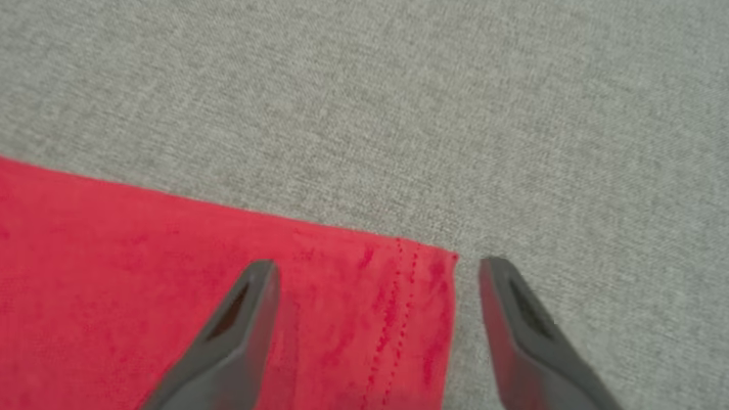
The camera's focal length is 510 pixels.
Operator: How far is pixel <360, 180> from where the picture was taken (cm)?
Robot: 14.2
Operator: How far is pixel <346, 180> from where the picture was taken (cm)?
Robot: 14.1
Operator: How far is pixel <23, 310> from where the picture was taken (cm)?
Robot: 11.8
Operator: How far is pixel <200, 37> from where the picture was taken (cm)?
Robot: 15.4
Operator: How far is pixel <447, 116> from where the picture was taken (cm)?
Robot: 15.4
